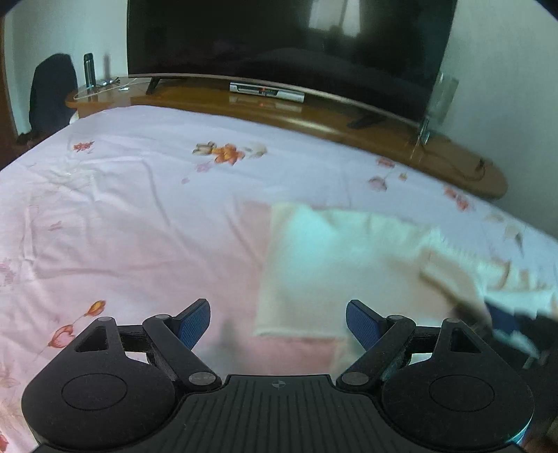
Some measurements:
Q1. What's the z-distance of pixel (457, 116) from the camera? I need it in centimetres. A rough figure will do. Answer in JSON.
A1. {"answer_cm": 81}

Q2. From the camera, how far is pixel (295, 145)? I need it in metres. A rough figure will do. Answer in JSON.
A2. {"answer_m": 0.39}

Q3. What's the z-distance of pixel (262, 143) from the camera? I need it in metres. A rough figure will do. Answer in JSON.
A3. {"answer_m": 0.38}

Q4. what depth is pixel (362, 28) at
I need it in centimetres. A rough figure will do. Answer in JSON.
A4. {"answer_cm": 56}

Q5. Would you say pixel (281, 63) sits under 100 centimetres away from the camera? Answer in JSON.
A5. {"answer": true}

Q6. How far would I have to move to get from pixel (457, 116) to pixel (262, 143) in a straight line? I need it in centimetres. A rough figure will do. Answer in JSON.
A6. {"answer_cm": 97}

